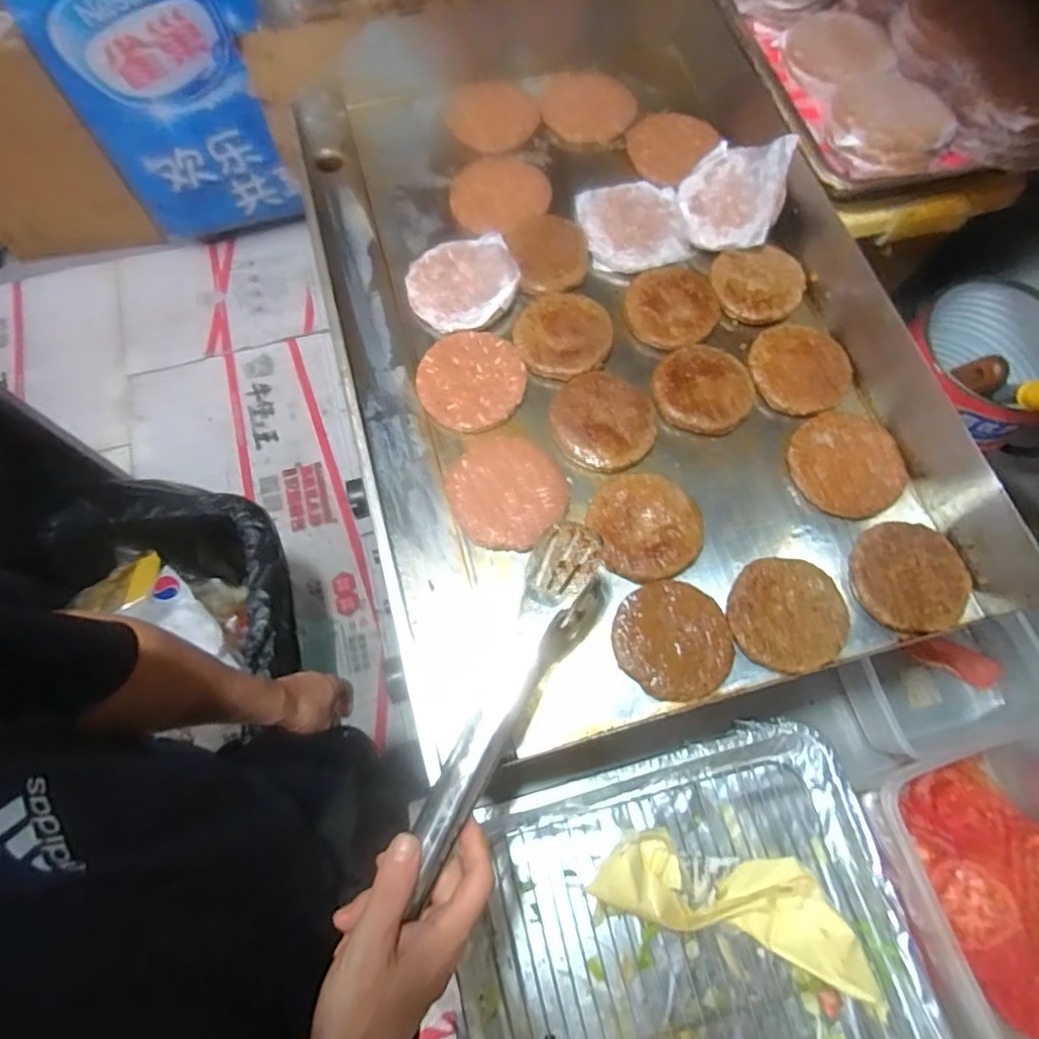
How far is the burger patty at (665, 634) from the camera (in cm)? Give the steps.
Edge pixels: (611, 642), (734, 643)
True span ≈ 9.9 cm
Apparent span = √((734 − 611)² + (643 − 642)²) = 123 px
Focal length ≈ 620 px
Distance = focal length × true span ÷ apparent span = 620 × 9.9 ÷ 123 = 49.9 cm
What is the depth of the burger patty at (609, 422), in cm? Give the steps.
Edge pixels: (550, 422), (656, 422)
True span ≈ 9.7 cm
Apparent span = 656 − 550 = 106 px
Distance = focal length × true span ÷ apparent span = 620 × 9.7 ÷ 106 = 56.7 cm
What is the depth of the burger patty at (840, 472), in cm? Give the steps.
Edge pixels: (787, 465), (906, 465)
True span ≈ 10.6 cm
Apparent span = 906 − 787 = 119 px
Distance = focal length × true span ÷ apparent span = 620 × 10.6 ÷ 119 = 55.2 cm
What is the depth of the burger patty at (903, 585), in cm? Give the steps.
Edge pixels: (850, 578), (972, 578)
True span ≈ 10.2 cm
Apparent span = 972 − 850 = 122 px
Distance = focal length × true span ÷ apparent span = 620 × 10.2 ÷ 122 = 51.8 cm
